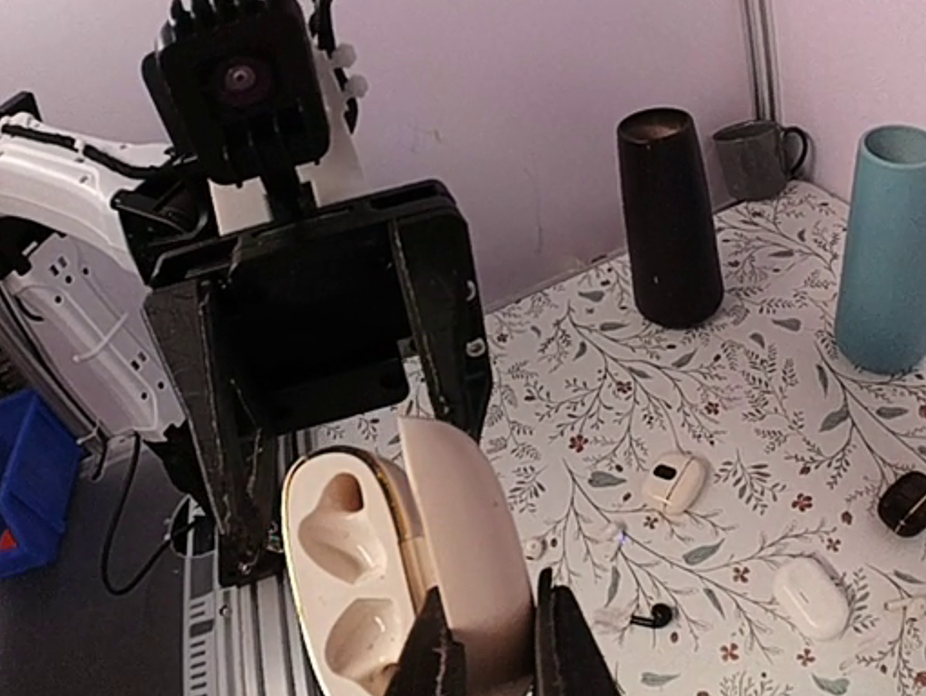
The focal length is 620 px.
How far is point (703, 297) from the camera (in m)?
0.603
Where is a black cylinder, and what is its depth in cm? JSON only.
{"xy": [678, 284], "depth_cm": 59.0}
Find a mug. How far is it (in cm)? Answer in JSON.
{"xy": [758, 169], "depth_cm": 74.0}
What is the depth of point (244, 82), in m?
0.131
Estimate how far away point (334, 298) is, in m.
0.183
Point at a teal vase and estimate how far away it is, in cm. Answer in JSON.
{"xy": [892, 266], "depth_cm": 42.6}
